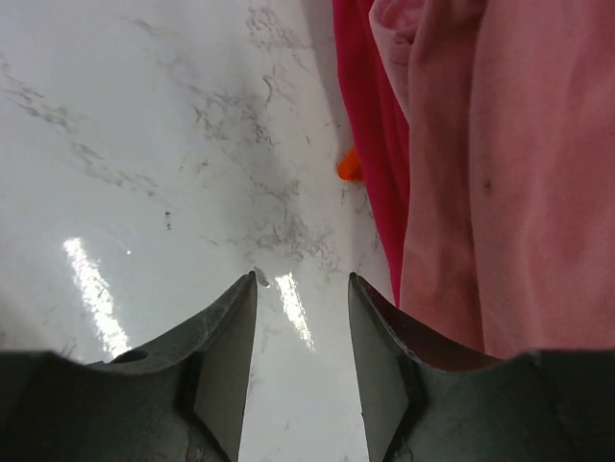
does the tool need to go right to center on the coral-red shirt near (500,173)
Yes
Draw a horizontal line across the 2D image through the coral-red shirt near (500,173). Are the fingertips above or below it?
Below
